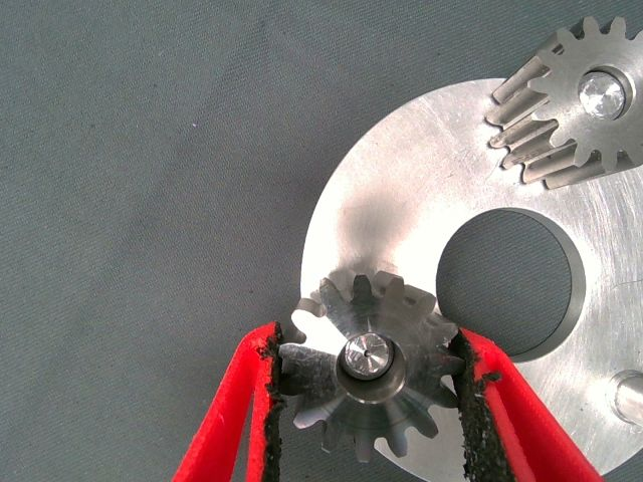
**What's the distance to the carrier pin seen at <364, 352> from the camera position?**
8.5 cm

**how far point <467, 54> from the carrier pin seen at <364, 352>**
11.0 cm

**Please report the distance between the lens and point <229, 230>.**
12.8 cm

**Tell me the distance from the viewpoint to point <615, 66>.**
10.0 cm

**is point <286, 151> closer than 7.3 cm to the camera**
no

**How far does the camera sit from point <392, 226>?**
12.3 cm

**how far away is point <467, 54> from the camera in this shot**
13.4 cm

